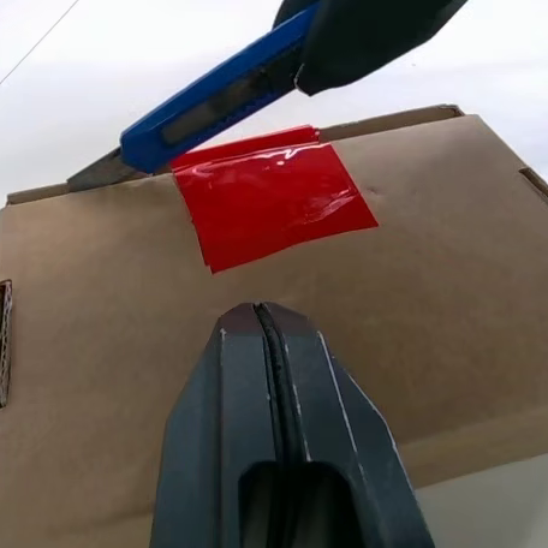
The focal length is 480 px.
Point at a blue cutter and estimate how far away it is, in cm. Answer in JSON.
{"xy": [256, 77], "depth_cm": 13.0}
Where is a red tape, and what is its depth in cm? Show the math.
Pixel: (262, 195)
Endpoints: (192, 215), (346, 171)
Size in the image = √((346 − 192)² + (215 − 171)²) = 160 px
Physical size ≈ 5.0 cm
Depth = focal length × physical size ÷ size in the image = 480 × 5.0 ÷ 160 = 15.0 cm
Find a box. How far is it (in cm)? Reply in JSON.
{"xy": [462, 309], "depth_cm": 10.9}
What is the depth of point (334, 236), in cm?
12.8
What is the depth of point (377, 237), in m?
0.126
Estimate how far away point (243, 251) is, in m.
0.128
